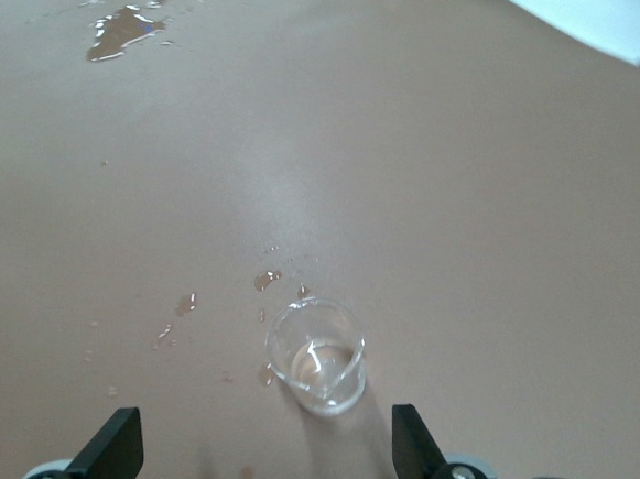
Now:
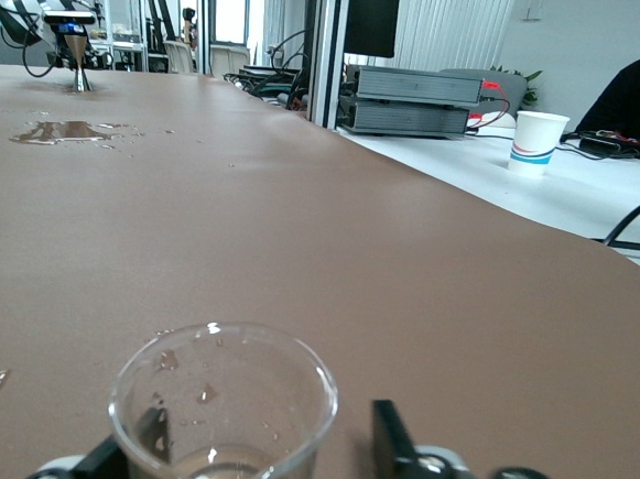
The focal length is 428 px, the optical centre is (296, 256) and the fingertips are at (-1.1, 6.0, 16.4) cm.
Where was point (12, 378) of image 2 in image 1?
[198, 297]
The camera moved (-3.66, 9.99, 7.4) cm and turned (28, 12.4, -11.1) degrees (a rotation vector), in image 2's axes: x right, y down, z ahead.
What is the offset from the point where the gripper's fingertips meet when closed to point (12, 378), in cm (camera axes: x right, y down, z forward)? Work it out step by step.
Same point in image 1: (198, 297)
Lens distortion: small
Corrected for the turn = (198, 297) rotated by (-28, -12.4, 11.1) degrees = (30, 515)
Parallax in y = 515 - 378 = 137 px
Pixels from centre = 515 - 256 = 259 px
Depth = (focal length * move down - pixels from centre * move ahead) / parallax = (428 * 9.99 - 259 * 7.4) / 137 = (4275.72 - 1916.6) / 137 = 2359.12 / 137 = 17.2 cm
Right of the camera ≈ -11.6 cm
Down from the camera ≈ 5.0 cm
From the fingertips = (right, down, depth) - fingertips = (-11.6, 5.0, 17.2) - (-1.1, 6.0, 16.4) = (-10.5, -1.0, 0.8) cm
Between the fingers? no
